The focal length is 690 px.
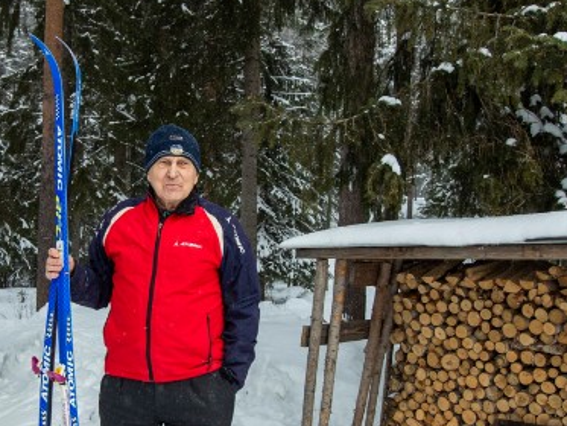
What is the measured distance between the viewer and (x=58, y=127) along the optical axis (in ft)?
10.5

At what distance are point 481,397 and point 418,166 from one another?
7.40 ft

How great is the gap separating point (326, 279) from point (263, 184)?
9.37 m

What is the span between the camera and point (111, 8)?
33.6 feet

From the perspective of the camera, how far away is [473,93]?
569 centimetres

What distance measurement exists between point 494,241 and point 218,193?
328 inches

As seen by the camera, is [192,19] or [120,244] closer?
[120,244]

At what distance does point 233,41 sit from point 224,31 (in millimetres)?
205

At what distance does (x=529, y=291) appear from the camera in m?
4.10

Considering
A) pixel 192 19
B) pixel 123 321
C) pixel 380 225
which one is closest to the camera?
pixel 123 321

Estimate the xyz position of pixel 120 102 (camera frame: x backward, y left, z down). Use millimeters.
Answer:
(-11658, 2846, -1915)

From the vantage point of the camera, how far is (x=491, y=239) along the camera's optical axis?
364 cm

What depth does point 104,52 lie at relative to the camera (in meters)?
10.6

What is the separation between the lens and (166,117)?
10824 mm

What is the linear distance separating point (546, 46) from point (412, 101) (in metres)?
1.39

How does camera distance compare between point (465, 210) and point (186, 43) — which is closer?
point (465, 210)

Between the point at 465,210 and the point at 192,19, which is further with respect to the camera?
the point at 192,19

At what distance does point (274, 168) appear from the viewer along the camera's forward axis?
13668 millimetres

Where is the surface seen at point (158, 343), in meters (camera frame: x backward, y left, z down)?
(-2.88, 0.54, 0.55)

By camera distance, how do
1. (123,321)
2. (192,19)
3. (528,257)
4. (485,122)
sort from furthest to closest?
(192,19)
(485,122)
(528,257)
(123,321)

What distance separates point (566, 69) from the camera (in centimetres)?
449

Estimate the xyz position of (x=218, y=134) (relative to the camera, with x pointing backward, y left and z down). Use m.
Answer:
(-10.95, 1.08, -1.25)

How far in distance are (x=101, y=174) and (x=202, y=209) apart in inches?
371
